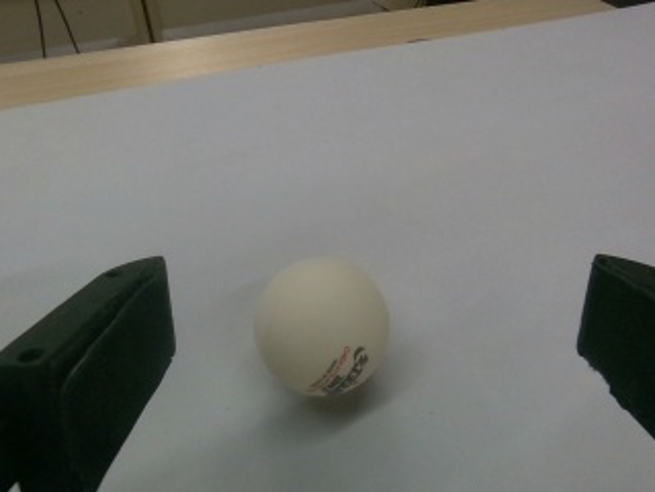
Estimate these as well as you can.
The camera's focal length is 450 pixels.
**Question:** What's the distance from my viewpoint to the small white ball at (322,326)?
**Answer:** 117 mm

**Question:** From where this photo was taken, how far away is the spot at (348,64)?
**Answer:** 283 mm

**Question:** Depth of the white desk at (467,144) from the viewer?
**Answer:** 234 mm

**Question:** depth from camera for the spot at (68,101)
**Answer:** 237 mm

